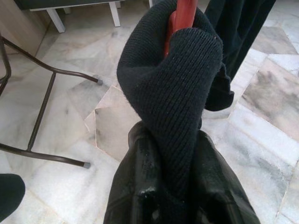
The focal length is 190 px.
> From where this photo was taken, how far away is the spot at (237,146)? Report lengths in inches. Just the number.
31.6
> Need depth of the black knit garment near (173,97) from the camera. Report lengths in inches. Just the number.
2.4
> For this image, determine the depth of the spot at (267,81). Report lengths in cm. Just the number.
97.5
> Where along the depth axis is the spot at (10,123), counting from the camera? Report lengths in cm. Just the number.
93.8
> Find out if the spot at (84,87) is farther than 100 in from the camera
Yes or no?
no
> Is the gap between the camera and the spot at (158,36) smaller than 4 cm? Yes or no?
no
